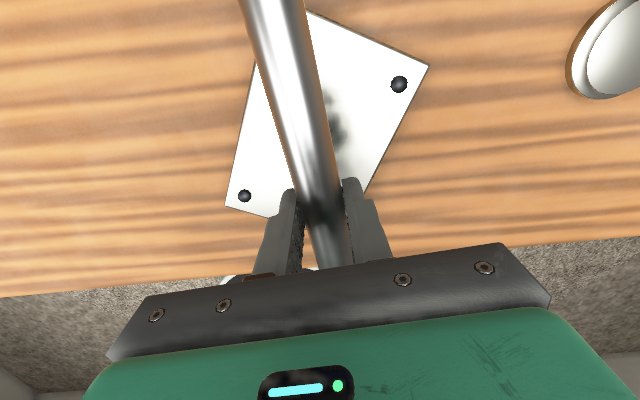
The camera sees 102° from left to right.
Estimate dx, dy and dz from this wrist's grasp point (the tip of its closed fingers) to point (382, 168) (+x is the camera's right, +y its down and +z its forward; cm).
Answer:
(5.4, -2.6, 6.8)

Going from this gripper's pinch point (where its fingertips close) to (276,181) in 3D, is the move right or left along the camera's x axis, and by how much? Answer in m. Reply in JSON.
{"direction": "left", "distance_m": 0.040}

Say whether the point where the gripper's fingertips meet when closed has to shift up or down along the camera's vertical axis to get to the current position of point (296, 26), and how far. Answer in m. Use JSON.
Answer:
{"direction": "up", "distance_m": 0.065}

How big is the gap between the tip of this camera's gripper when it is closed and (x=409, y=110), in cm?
10.7

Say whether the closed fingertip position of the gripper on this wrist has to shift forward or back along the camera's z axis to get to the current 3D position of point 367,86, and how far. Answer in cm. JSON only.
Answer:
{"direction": "forward", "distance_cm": 2.7}

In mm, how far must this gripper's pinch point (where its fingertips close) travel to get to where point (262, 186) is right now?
87

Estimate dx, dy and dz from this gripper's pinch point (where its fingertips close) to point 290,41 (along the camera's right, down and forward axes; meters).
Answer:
(-0.013, -0.060, -0.063)

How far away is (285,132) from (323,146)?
0.062 feet

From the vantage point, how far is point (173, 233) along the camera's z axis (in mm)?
269

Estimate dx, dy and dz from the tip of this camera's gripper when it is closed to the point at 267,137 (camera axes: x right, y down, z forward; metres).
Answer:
(-0.044, -0.048, 0.046)

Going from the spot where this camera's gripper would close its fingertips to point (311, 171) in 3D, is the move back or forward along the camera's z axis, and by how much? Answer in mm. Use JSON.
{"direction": "back", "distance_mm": 36}

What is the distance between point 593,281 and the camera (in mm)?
1366

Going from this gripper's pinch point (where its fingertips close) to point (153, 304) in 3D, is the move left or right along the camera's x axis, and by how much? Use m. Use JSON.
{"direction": "left", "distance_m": 0.053}

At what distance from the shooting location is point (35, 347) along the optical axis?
1.661 metres

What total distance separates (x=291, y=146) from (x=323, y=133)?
16 millimetres

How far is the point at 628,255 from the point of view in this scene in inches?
50.23

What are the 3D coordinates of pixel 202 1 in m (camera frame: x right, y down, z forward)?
(-0.078, -0.132, 0.173)

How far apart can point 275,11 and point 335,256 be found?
0.122 m

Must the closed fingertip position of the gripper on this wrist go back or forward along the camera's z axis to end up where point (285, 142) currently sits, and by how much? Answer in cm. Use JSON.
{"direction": "back", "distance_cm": 4.0}

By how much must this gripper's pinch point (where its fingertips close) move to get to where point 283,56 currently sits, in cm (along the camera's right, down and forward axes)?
(-1.6, -5.5, -6.1)
